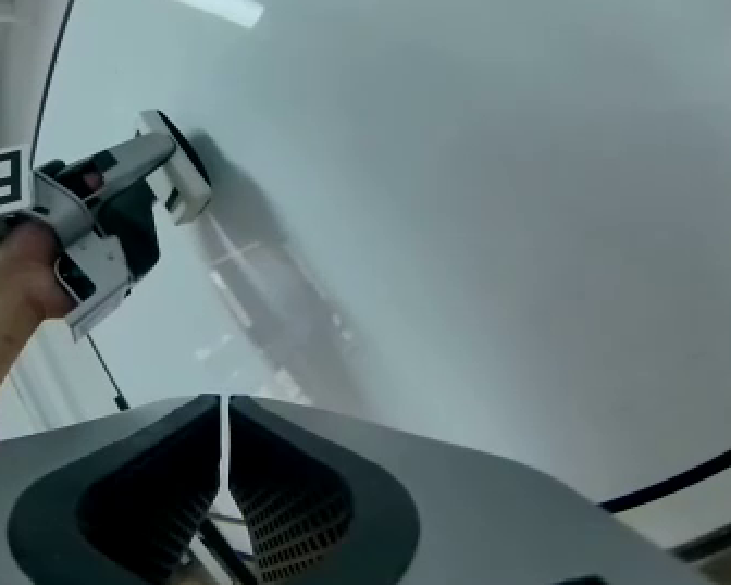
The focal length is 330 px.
Check whether the distance from the camera to the spot at pixel <536, 133> is below 8cm. (Y/N)

N

Which is closer to where the photo was taken from, the spot at pixel <203, 281> or the spot at pixel <457, 179>?

spot at pixel <457, 179>

Estimate the distance between the camera and the spot at pixel <366, 249>. In cm, please.

25.9

Distance of the spot at pixel <207, 107> from the lens? In cm, please.

25.3

Distance between the spot at pixel <153, 377> and the spot at pixel <457, 179> please
In cm, please.

54.4

